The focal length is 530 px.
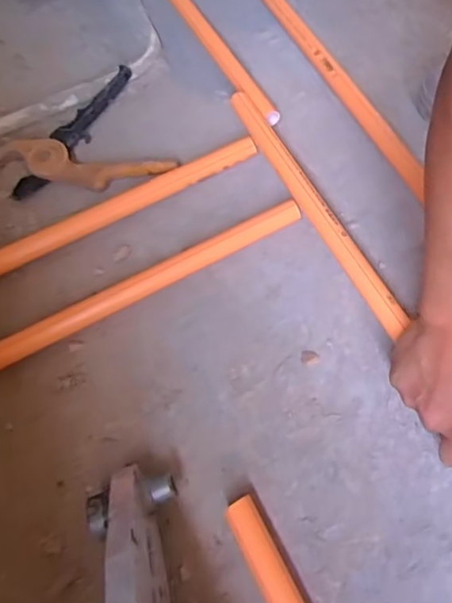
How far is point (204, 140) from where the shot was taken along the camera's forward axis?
675mm

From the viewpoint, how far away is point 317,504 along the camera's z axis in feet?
1.613

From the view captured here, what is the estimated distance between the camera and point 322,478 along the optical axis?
498mm

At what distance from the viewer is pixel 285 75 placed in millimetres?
667

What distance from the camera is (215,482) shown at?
20.17 inches

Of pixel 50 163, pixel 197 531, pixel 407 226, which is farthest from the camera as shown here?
pixel 50 163

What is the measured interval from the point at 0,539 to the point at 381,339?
37.5 centimetres

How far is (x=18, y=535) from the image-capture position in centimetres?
52.4

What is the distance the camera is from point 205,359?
55.6 centimetres

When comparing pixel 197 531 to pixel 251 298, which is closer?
pixel 197 531

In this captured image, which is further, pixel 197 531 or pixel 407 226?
pixel 407 226

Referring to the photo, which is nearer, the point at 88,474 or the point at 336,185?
the point at 88,474

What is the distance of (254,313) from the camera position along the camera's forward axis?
564 mm

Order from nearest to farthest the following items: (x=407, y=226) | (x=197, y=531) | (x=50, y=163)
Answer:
1. (x=197, y=531)
2. (x=407, y=226)
3. (x=50, y=163)

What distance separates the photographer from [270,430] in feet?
1.709

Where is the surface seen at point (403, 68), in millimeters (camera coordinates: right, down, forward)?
(238, -314, 643)

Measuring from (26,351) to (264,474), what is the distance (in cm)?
25.8

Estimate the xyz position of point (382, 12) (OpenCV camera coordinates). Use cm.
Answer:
(22.7, -42.2, 69.0)

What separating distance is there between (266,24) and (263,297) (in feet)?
1.346

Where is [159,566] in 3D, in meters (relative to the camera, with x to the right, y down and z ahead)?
(-0.043, 0.198, 0.457)

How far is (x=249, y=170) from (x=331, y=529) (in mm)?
387

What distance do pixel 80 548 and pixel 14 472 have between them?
9.3cm

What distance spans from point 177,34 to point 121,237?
401mm
